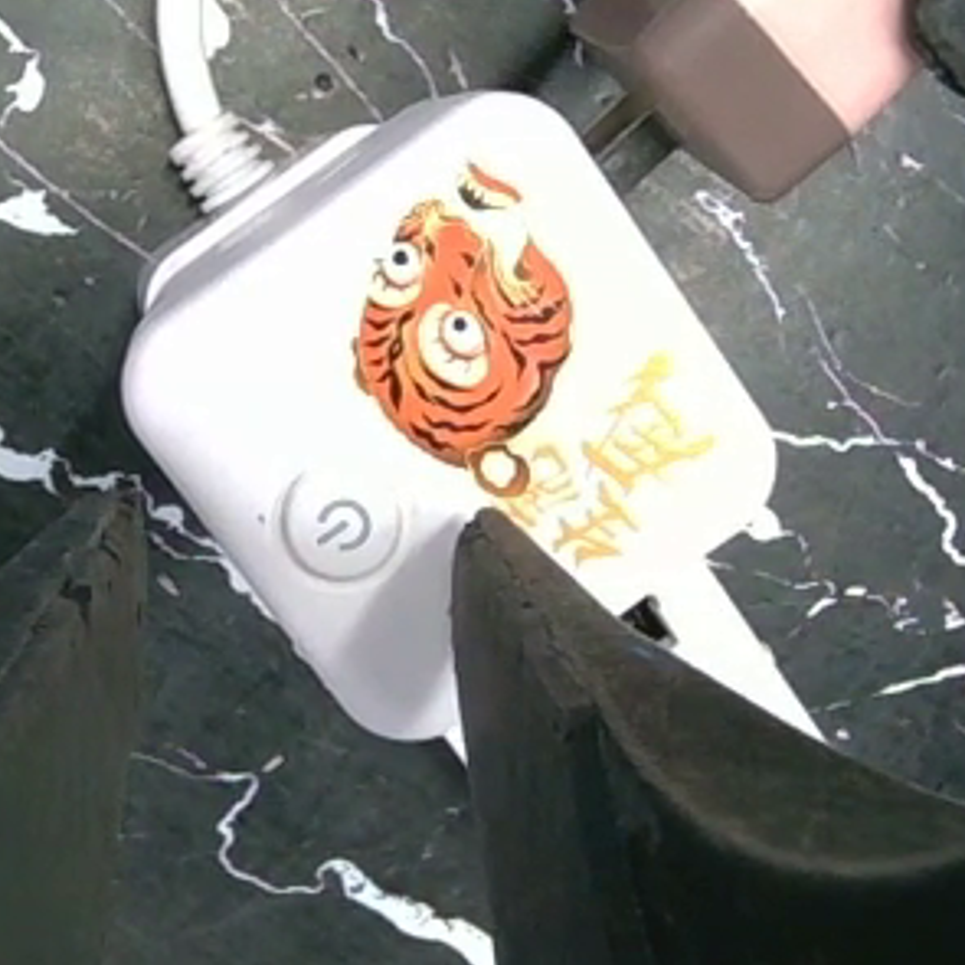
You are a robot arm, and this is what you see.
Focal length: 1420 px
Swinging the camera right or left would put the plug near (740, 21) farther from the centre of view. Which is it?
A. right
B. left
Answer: B
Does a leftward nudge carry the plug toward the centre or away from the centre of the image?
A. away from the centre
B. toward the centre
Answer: B
